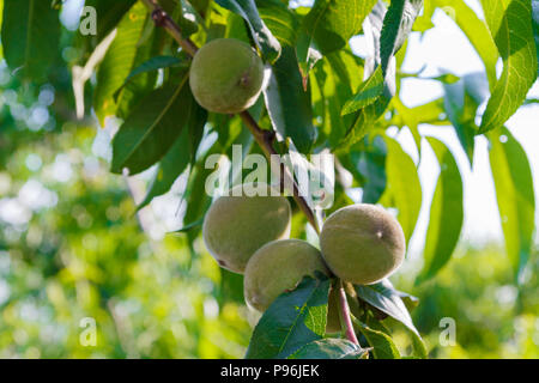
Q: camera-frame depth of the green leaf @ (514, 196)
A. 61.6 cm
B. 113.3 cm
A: A.
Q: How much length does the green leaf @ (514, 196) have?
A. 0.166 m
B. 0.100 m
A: B.
